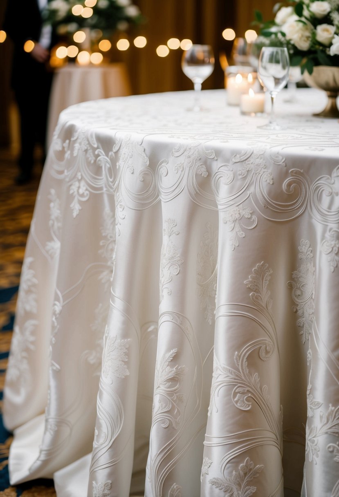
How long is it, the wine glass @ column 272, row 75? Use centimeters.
19.4 cm
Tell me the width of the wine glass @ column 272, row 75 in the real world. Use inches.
2.8 in
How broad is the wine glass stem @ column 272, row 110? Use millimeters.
7 mm
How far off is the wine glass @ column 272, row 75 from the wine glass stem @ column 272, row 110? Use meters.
0.101 m
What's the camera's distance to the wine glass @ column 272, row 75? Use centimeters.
197.2 cm
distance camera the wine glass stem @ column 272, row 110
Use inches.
80.5 in
